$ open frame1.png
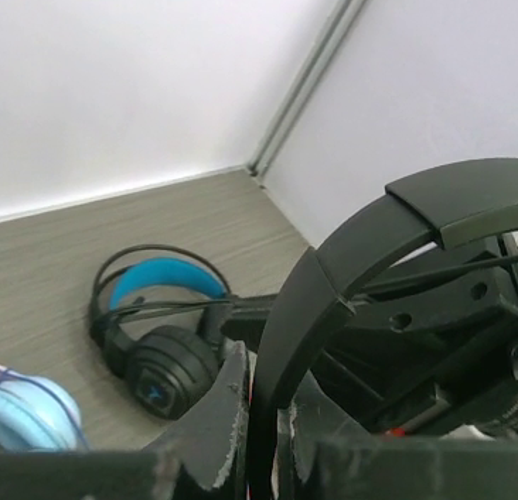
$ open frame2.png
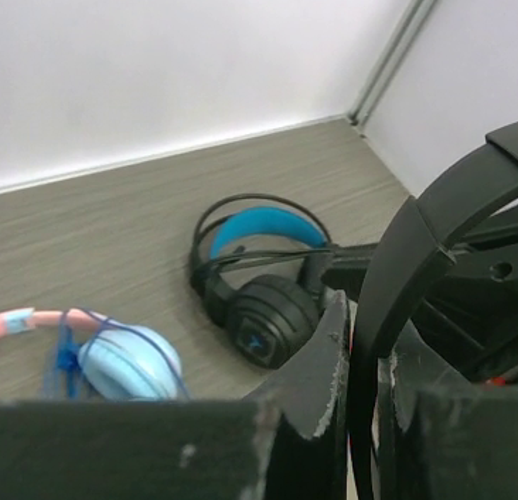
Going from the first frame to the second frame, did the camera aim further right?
no

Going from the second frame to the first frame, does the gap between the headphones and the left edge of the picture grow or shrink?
shrink

